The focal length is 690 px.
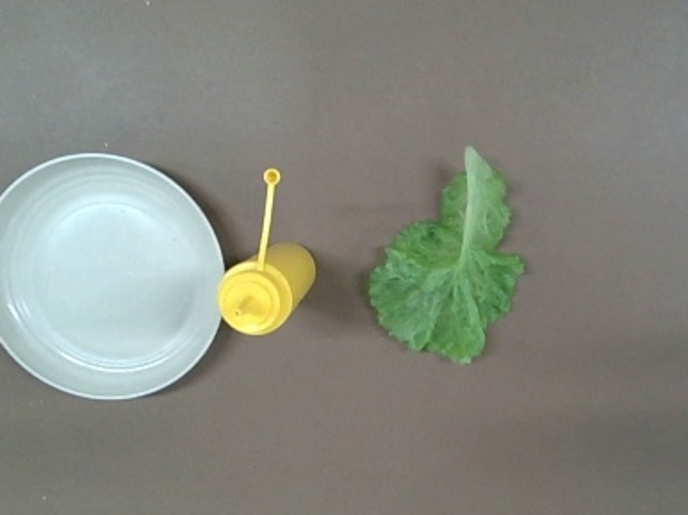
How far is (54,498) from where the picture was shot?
2.021 feet

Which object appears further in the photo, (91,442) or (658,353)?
(91,442)

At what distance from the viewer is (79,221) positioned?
22.83 inches

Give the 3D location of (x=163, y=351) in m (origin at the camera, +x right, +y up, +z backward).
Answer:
(-0.149, -0.079, -0.584)

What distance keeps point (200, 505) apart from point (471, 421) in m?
0.249

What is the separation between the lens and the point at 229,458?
0.601 meters

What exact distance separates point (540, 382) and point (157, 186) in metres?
0.354

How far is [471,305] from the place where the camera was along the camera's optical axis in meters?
0.553

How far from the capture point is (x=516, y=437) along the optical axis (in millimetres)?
581

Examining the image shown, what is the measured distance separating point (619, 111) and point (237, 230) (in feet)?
1.063

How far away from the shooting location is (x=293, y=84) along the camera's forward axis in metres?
0.561

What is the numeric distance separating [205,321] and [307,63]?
22.3 cm

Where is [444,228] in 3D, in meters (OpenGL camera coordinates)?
(0.082, 0.022, -0.554)

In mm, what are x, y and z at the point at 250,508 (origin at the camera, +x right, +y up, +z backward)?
(-82, -222, -605)

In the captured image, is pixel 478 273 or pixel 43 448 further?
pixel 43 448

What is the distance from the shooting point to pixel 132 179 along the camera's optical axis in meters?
0.565

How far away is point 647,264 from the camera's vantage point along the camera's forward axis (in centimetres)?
55.6

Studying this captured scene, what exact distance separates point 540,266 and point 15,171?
0.436 meters

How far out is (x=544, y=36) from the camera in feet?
1.779

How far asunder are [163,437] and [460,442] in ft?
0.845

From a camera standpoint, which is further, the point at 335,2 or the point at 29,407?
the point at 29,407
